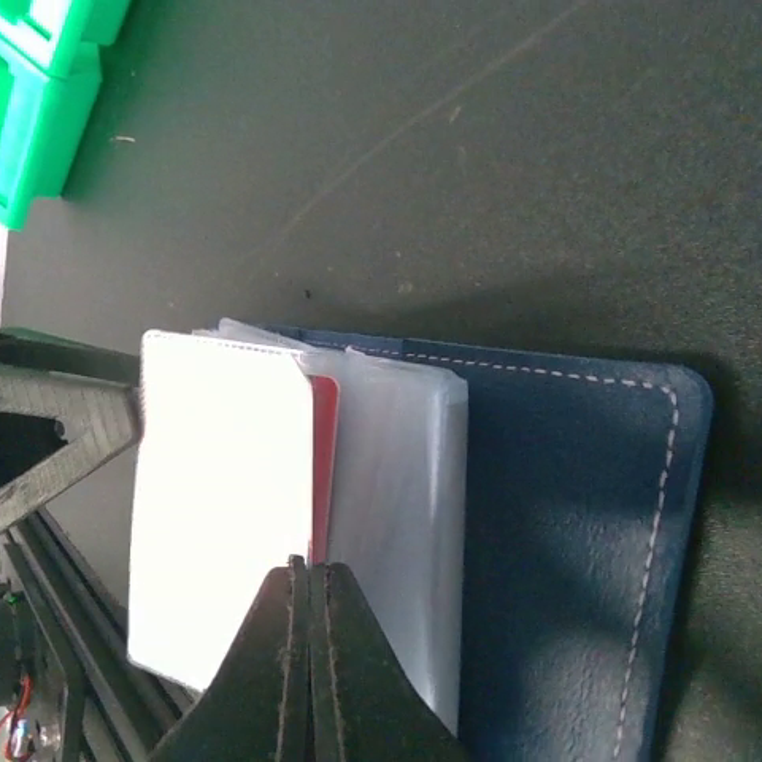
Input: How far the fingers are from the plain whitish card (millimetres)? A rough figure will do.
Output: 51 mm
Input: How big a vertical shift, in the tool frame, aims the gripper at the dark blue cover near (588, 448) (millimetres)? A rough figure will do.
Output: up: 18 mm
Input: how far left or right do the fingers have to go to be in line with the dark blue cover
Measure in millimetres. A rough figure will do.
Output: right: 46 mm
